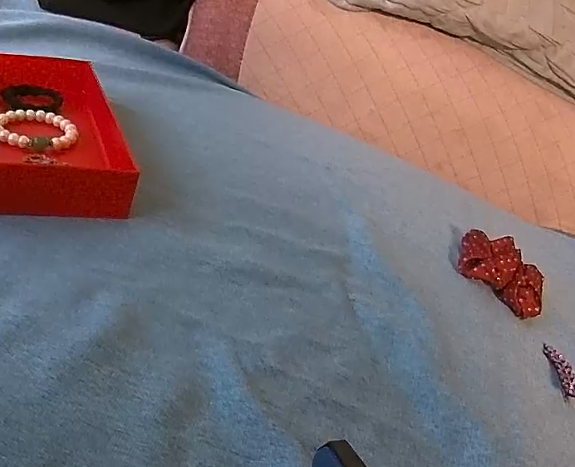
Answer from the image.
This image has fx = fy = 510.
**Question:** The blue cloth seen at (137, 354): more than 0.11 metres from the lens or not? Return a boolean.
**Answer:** true

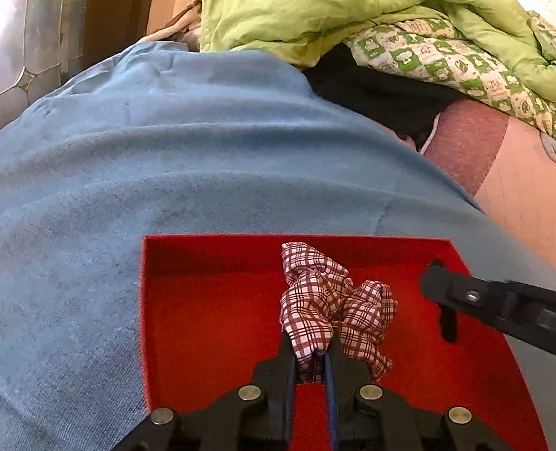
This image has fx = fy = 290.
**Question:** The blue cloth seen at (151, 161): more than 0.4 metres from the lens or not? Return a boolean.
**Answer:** false

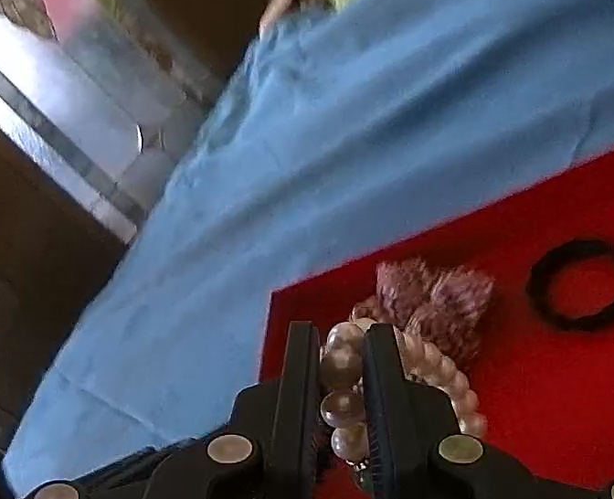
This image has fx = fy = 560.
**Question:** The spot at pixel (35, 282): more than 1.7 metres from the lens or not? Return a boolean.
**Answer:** false

